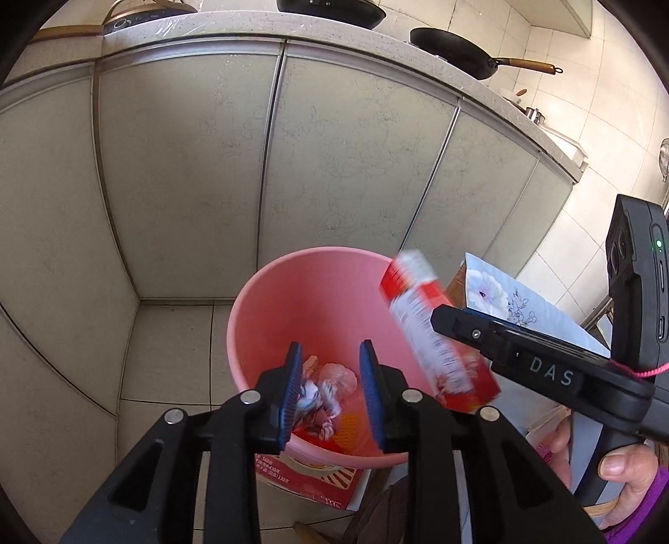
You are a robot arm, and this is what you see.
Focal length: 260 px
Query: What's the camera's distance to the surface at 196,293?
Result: 67.1 centimeters.
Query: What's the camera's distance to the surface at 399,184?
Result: 56.9 centimeters.
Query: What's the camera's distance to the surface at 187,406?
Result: 52.3 centimeters.
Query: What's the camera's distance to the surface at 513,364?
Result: 7.9 centimeters.
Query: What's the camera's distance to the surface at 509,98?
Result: 74.0 centimeters.
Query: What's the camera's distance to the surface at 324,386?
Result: 31.0 centimeters.
